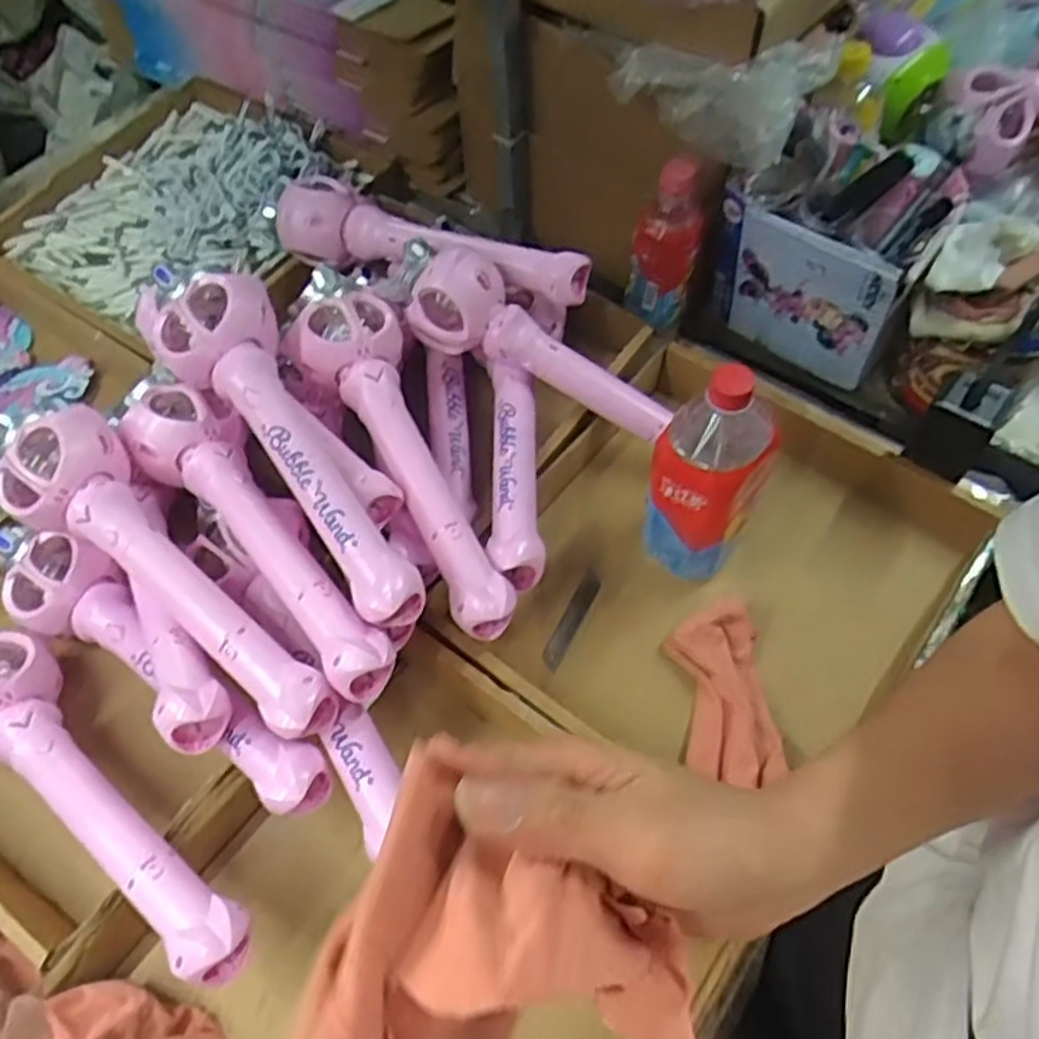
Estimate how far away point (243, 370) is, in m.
0.582
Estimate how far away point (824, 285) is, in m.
0.765
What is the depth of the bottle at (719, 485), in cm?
63.5
